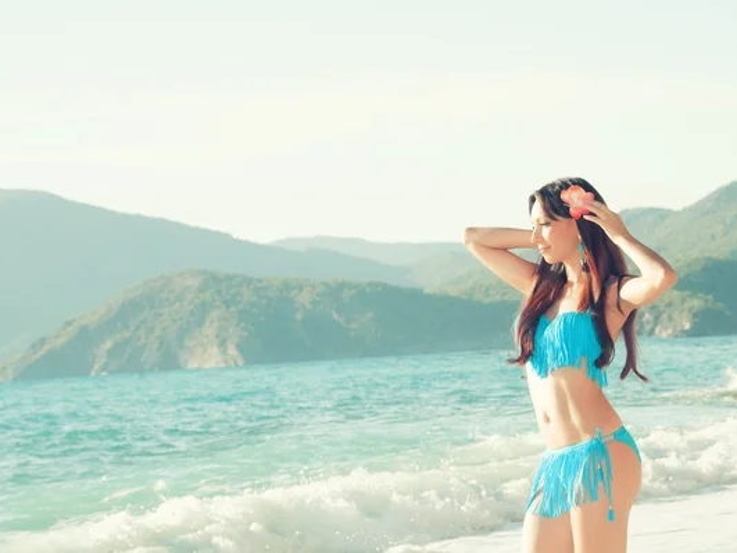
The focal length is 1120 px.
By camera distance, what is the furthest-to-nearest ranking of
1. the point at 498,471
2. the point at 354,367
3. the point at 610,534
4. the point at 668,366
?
the point at 354,367, the point at 668,366, the point at 498,471, the point at 610,534

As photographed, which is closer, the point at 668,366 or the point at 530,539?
the point at 530,539

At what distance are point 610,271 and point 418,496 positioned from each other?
8.33m

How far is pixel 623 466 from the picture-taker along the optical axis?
12.1ft

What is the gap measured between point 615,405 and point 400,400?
34.0 feet

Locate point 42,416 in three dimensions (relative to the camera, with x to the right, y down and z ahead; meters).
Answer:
(-12.67, 5.42, 43.62)

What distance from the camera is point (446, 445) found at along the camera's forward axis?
18.6m

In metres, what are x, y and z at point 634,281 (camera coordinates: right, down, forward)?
(0.86, 0.02, 3.61)

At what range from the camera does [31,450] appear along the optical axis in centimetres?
2669

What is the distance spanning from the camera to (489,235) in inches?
161

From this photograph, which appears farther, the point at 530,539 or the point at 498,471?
the point at 498,471

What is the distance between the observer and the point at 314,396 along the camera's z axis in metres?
41.8

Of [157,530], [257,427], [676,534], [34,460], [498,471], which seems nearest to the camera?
[676,534]

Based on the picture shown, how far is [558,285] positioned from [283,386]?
163 feet

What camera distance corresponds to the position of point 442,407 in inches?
1129

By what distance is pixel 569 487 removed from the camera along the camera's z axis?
367 cm

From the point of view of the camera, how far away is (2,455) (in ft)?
86.9

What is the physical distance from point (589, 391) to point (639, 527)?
5.97 m

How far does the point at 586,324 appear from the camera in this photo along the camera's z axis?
147 inches

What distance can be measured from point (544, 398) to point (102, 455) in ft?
70.7

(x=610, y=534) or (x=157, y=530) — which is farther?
(x=157, y=530)

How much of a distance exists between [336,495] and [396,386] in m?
32.4

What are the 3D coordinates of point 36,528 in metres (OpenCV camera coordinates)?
(-3.90, 2.96, 13.21)
